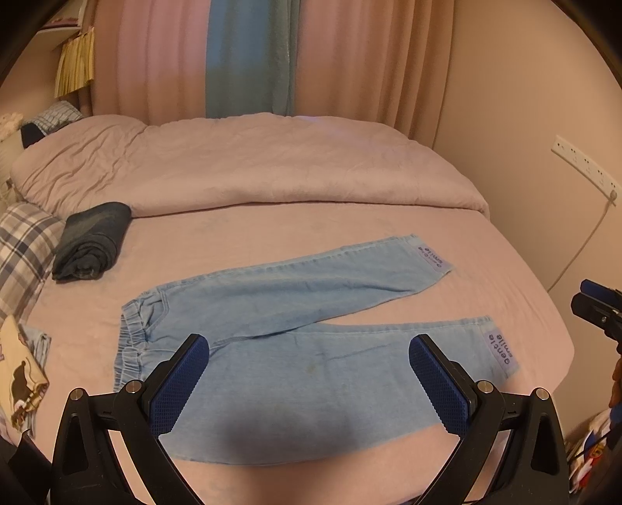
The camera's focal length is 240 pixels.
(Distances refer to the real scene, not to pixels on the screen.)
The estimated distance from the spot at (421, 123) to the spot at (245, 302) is 144.2 cm.
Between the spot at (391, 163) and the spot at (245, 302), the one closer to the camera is the spot at (245, 302).
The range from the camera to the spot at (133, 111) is 84.4 cm.
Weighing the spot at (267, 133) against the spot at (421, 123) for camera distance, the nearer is the spot at (267, 133).
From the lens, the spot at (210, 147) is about 74.1 cm away.
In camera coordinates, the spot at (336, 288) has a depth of 40.4 cm.
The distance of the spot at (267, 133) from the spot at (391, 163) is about 49.7 cm.
